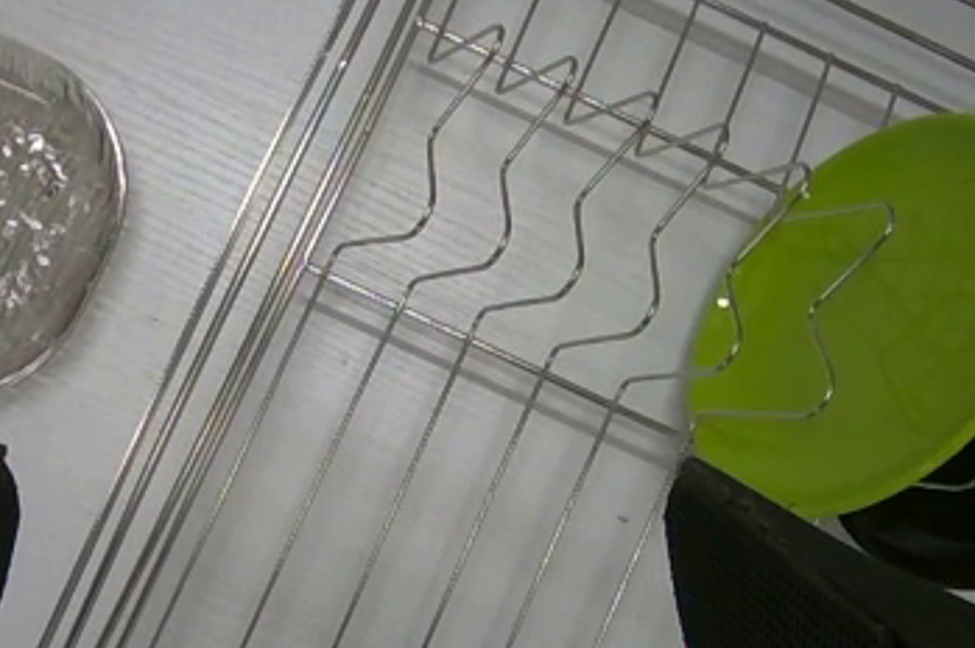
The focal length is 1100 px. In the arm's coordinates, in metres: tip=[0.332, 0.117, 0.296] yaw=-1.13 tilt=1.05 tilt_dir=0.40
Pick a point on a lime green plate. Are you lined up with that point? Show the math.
Lime green plate: pixel (881, 308)
Going straight down, the gripper lands at: (319, 514)
Offset right in the picture ≈ 0.185 m
Offset up in the picture ≈ 0.068 m
Picture right, in the arm's axes = (cos(yaw), sin(yaw)) = (cos(-1.13), sin(-1.13)) = (0.427, -0.904)
Picture up, in the arm's axes = (-sin(yaw), cos(yaw)) = (0.904, 0.427)
Move = offset right × picture right + offset up × picture up = 0.185 × (0.427, -0.904) + 0.068 × (0.904, 0.427) = (0.140, -0.138) m
New position = tip + move = (0.332, 0.117) + (0.140, -0.138) = (0.472, -0.021) m
Distance to move = √(0.140² + (-0.138)²) = 0.197 m
Lined up (within 0.02 m)? 0.197 ≥ 0.02, so no
